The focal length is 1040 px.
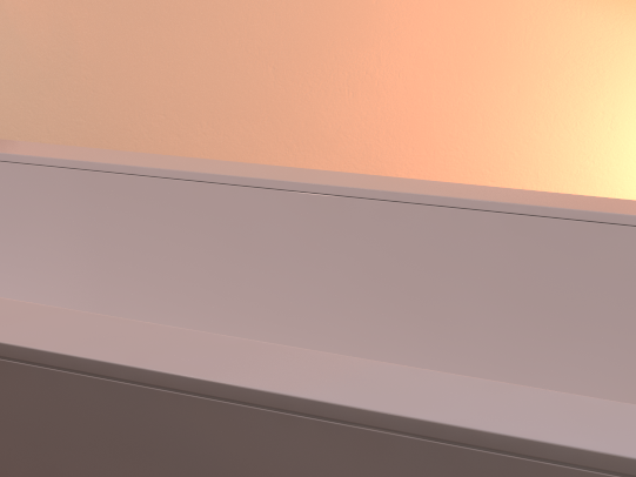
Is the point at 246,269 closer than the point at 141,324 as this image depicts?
No

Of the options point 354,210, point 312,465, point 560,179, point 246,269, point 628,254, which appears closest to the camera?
point 312,465

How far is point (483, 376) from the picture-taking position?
153cm

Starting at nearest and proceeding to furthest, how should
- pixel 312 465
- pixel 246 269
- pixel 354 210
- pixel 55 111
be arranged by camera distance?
pixel 312 465 → pixel 354 210 → pixel 246 269 → pixel 55 111

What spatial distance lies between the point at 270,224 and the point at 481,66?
154 centimetres

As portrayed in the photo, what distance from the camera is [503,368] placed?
59.5 inches

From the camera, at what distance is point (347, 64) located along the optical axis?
3.12 m

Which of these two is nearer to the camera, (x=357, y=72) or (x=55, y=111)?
(x=357, y=72)

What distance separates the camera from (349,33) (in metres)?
3.09

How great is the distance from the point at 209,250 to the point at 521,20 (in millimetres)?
1559

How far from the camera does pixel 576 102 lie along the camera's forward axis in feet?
9.44

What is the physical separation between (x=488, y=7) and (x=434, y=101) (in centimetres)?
31

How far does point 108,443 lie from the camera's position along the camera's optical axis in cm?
93

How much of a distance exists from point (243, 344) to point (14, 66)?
116 inches

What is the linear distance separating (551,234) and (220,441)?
71cm

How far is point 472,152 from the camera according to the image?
304 cm

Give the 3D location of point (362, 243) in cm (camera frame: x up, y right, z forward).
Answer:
(-1, 7, 155)

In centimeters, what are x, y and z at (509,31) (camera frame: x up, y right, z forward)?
(58, 54, 290)

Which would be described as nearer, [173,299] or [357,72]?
[173,299]

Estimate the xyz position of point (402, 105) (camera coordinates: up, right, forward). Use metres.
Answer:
(0.40, 0.25, 3.09)

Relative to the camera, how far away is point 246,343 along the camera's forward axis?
3.07ft

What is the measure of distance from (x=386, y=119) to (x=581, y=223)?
5.73 ft

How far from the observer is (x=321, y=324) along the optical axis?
1.61 metres
